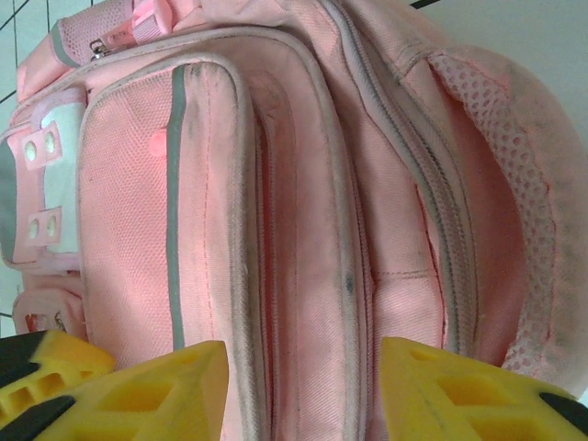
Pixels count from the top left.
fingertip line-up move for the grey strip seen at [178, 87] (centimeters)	5.9 left, 5.3 up
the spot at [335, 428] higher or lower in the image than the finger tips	lower
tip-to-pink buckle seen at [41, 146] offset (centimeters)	18.3 left, 0.8 up, 18.6 forward
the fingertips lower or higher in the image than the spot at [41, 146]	lower
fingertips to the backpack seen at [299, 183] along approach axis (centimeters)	6.2
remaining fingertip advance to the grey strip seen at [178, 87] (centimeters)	12.1
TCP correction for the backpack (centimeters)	0.0 left, 2.5 up
